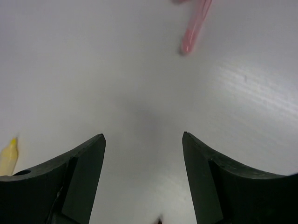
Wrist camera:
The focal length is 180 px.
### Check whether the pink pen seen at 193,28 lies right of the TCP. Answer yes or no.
Yes

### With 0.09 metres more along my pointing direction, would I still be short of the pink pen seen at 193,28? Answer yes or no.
Yes

